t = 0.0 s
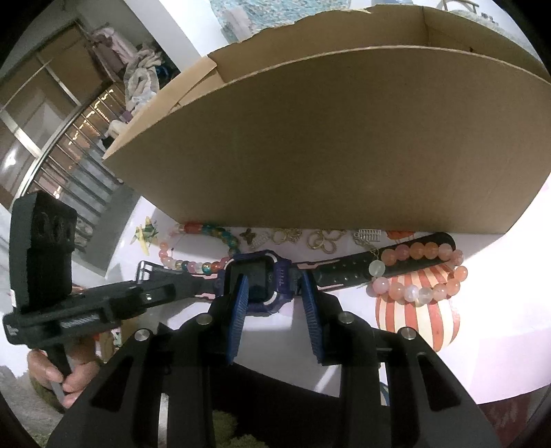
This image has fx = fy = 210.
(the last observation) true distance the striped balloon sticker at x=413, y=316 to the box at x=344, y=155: 3.7 in
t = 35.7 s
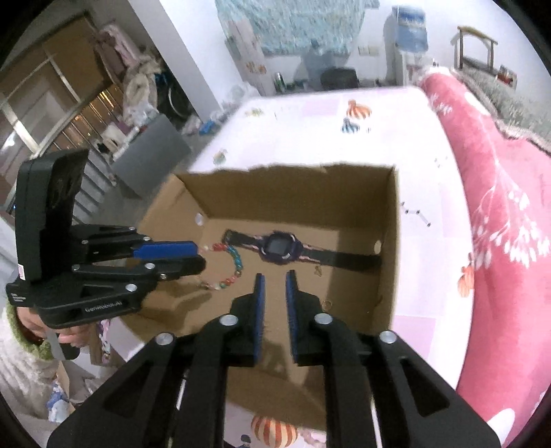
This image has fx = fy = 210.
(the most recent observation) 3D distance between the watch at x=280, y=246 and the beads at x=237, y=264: 2.8 in
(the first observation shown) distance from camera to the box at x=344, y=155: 3.0 in
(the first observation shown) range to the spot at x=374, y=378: 1.8 in
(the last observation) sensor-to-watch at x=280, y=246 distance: 11.0 in
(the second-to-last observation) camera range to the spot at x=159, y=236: 8.9 in
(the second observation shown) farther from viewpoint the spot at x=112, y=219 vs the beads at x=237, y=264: the spot at x=112, y=219
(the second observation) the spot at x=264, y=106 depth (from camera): 21.8 in
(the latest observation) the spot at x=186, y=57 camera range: 43.4 in
